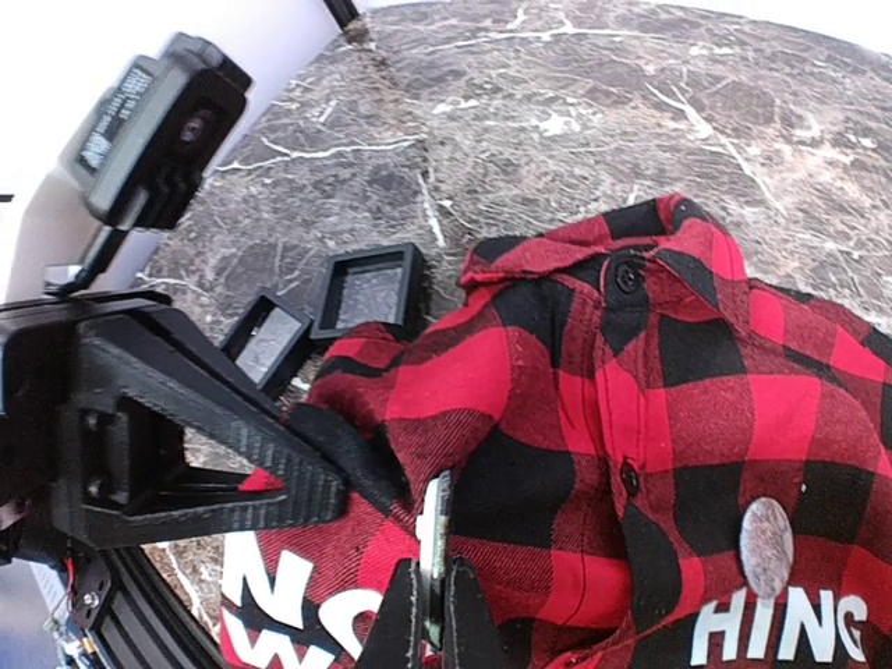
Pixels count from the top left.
(1) If someone looks at this photo as it is, which side, left or right, should they search for the plaid garment located at [620, 389]?
Solution: right
(2) To drop the plaid garment located at [620, 389] out of the shot soonest, which way should the camera pan, left or right?
Solution: left
(3) Suppose the picture is rotated 360 degrees. Which side of the gripper would the small dark button located at [630, 480] then be on, left or right?
Solution: right
(4) Panning which way, left or right, would bring the small dark button located at [630, 480] through the centre of the view before it exits?
Solution: right
